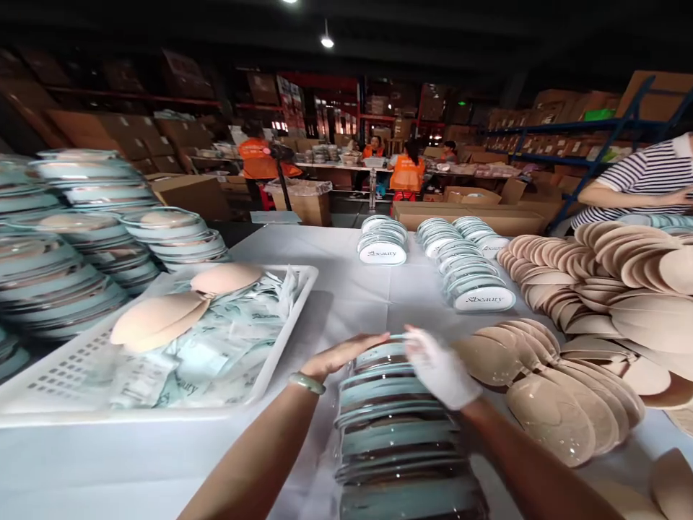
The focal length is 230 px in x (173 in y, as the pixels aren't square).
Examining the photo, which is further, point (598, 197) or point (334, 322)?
point (598, 197)

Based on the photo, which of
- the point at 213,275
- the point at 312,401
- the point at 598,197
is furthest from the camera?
the point at 598,197

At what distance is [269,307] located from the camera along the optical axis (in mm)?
496

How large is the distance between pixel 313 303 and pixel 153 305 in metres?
0.299

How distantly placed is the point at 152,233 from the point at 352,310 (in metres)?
0.518

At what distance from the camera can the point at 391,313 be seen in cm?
59.1

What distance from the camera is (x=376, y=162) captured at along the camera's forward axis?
3.416 m

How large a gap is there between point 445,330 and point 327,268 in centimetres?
47.5

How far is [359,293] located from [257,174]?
2262 mm

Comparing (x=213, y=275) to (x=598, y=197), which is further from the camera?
(x=598, y=197)

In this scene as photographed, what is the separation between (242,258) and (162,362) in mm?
518

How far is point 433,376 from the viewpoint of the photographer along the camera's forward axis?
0.286m

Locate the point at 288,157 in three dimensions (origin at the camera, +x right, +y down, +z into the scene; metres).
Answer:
(-0.485, -1.209, 2.227)

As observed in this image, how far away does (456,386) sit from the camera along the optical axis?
0.269 m

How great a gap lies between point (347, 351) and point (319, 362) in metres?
0.044

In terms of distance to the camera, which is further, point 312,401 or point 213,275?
point 213,275

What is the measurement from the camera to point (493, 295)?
524mm

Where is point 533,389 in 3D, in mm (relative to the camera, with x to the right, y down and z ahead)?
(319, 299, 330)

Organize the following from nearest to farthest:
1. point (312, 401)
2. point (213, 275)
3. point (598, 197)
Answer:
1. point (312, 401)
2. point (213, 275)
3. point (598, 197)

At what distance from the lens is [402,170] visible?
9.810 ft

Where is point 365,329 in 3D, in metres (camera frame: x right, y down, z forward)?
(0.047, 0.215, 0.538)

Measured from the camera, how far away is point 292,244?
1041mm

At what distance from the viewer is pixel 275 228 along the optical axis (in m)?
1.241
